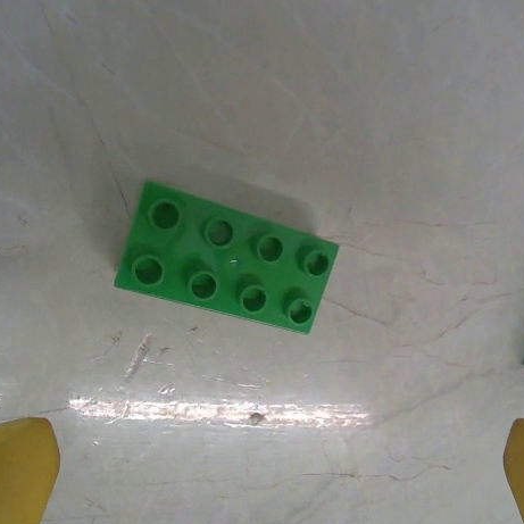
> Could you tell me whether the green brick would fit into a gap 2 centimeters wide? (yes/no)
No
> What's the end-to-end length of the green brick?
6.2 centimeters
